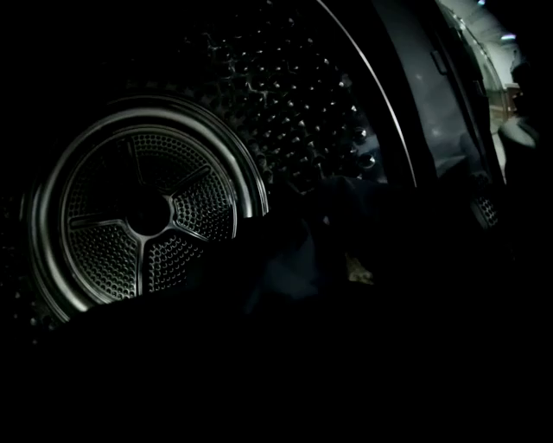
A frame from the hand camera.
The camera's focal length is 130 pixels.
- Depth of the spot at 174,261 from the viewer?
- 228 mm
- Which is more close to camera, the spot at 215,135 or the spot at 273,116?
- the spot at 273,116
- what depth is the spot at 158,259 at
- 206 mm
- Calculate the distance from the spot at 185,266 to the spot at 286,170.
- 326 mm
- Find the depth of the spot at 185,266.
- 242 mm
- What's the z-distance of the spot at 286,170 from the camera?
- 309 mm
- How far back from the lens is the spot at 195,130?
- 256 mm
